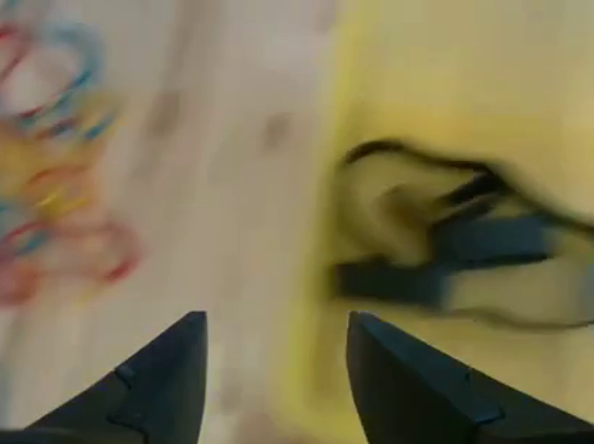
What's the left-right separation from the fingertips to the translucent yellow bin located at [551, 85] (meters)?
0.157 to the right

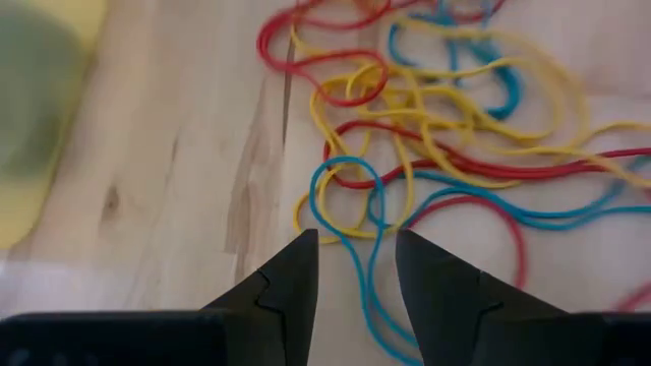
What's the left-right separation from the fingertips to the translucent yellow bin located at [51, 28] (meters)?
0.146 to the left

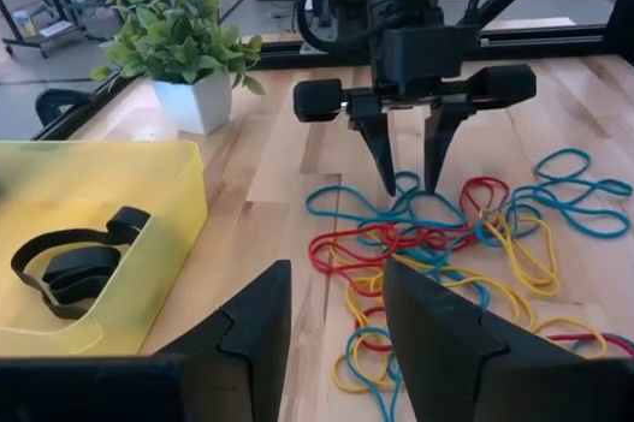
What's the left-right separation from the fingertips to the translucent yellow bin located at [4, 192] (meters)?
0.316 to the left

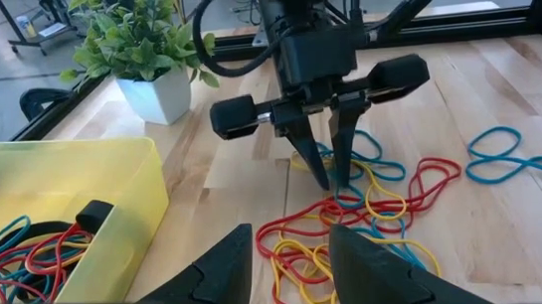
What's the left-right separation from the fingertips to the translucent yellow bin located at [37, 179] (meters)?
0.255 to the left

